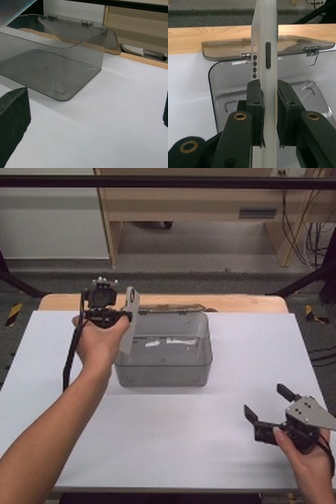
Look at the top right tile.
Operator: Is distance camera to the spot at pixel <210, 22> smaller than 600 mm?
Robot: no
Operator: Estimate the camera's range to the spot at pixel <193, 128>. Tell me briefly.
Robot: Depth: 248 mm.
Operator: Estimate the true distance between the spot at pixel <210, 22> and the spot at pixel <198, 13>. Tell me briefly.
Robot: roughly 140 mm
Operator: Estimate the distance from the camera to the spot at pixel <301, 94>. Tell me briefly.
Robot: Around 316 mm.
